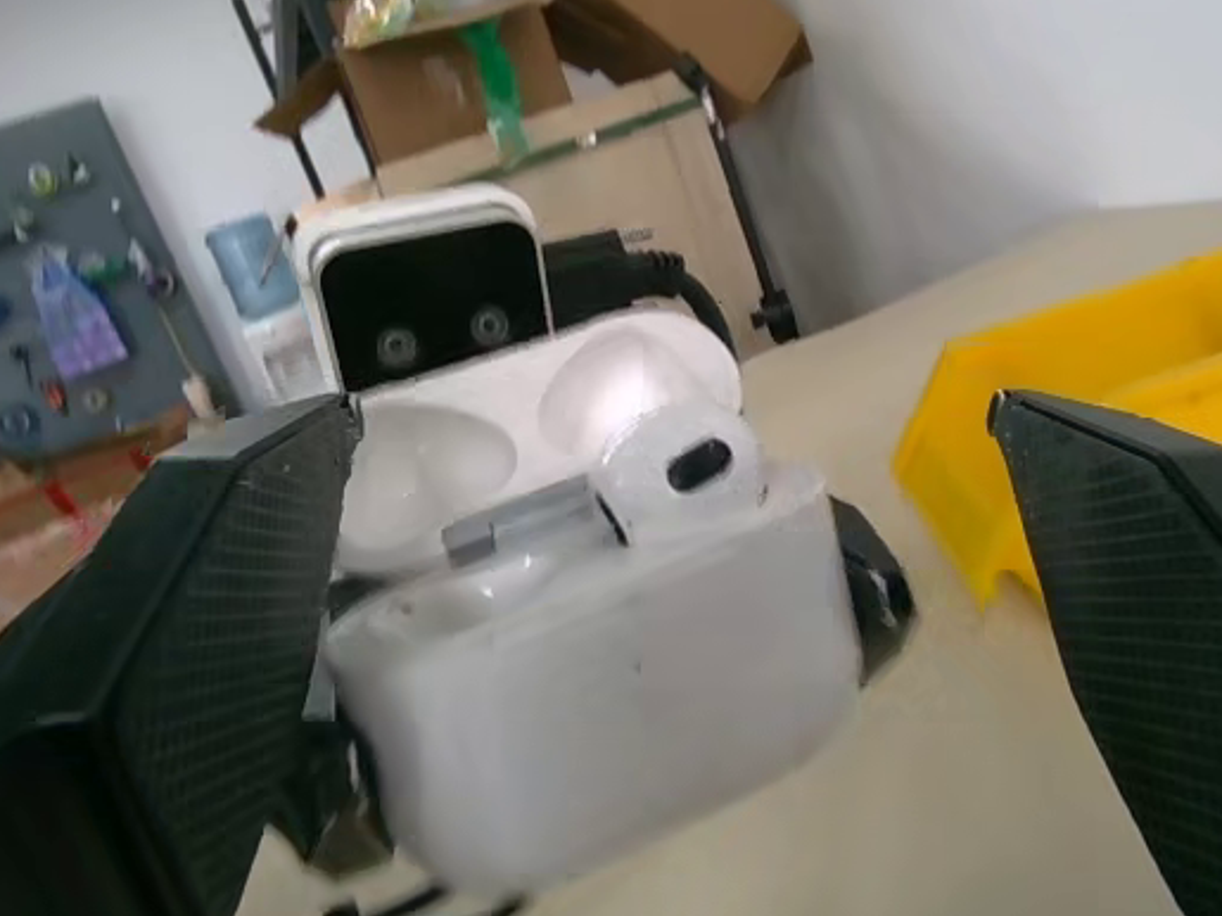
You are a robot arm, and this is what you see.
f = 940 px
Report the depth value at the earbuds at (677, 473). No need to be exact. The earbuds at (677, 473) sits about 9 centimeters away.
